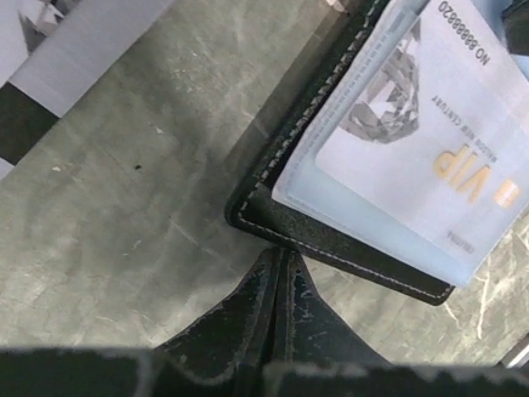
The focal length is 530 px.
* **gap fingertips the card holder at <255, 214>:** 1.9 cm
